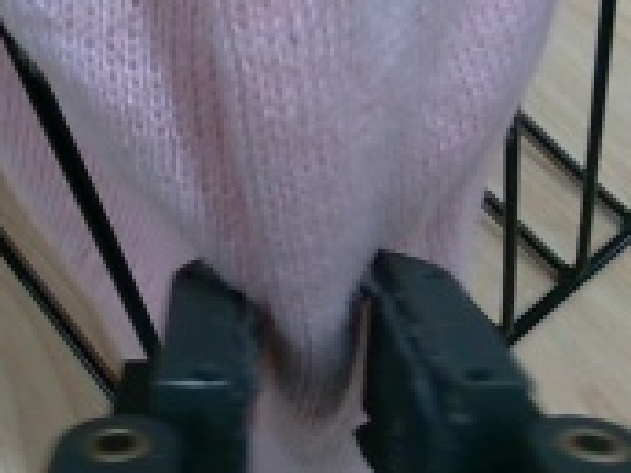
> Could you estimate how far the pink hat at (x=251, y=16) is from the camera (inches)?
3.6 inches.
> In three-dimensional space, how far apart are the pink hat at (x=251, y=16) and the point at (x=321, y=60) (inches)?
0.4 inches.
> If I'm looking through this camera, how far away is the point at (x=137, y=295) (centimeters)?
13.6 centimeters.
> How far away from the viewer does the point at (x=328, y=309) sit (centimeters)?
10.1 centimeters.
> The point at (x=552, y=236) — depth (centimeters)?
25.1 centimeters.
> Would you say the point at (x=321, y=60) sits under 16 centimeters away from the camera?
Yes.
